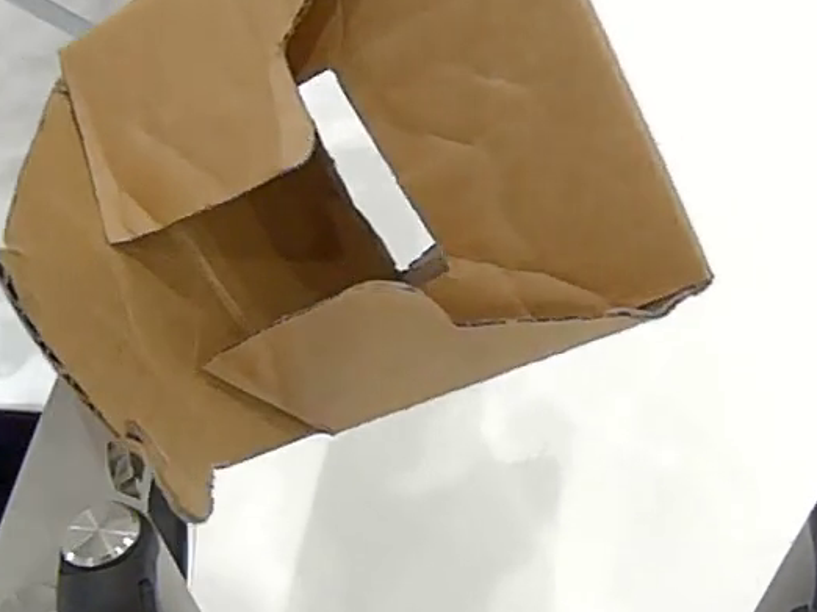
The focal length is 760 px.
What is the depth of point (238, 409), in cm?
12.7
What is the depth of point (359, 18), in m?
0.11
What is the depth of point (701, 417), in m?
0.39
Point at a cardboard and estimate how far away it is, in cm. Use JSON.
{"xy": [190, 255], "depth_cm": 12.2}
